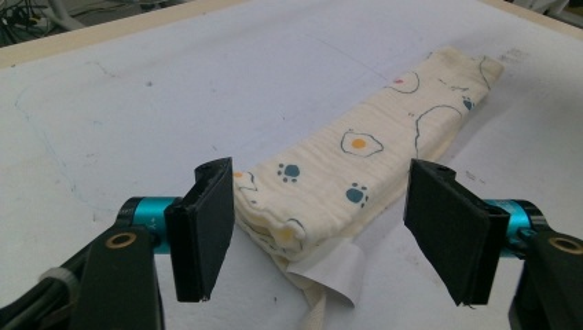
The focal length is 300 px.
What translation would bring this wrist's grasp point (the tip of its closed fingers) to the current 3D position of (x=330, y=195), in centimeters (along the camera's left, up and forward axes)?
(-1.3, -1.2, 6.5)

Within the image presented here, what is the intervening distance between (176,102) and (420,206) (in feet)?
0.753

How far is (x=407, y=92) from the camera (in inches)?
10.30

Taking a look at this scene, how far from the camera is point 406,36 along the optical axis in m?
0.386

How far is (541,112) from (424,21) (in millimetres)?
201

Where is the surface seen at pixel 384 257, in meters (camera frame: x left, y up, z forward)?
(-0.058, -0.058, 0.184)

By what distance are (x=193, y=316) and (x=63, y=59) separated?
0.279 m

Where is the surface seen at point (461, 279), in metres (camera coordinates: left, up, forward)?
(-0.042, -0.028, 0.072)

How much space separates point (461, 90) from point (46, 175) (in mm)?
338

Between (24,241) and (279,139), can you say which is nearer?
(24,241)

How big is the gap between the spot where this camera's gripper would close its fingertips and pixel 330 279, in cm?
7.1

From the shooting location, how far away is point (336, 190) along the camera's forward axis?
181 millimetres

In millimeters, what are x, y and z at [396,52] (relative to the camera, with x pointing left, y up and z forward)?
(-128, 133, 355)

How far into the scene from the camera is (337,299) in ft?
0.539

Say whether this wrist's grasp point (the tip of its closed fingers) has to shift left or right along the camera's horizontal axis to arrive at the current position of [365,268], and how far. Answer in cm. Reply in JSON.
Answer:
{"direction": "right", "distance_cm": 3.4}

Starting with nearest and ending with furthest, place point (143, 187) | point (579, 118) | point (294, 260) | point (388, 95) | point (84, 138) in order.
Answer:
point (294, 260) → point (143, 187) → point (84, 138) → point (388, 95) → point (579, 118)

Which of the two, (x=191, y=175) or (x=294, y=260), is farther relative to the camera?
(x=191, y=175)

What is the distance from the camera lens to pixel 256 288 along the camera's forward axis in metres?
0.164

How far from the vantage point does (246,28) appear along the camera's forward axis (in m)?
0.358

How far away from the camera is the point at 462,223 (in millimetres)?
73

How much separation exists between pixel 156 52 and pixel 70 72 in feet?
0.257

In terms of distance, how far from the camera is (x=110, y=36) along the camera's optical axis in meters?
0.322

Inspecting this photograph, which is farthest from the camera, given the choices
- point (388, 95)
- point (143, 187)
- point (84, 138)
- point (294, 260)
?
point (388, 95)

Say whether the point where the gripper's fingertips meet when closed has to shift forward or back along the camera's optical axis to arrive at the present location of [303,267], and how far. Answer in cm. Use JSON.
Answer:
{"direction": "forward", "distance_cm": 4.7}

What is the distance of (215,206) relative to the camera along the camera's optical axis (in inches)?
3.25

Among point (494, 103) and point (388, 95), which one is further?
point (494, 103)

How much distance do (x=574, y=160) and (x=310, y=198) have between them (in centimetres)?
25.8
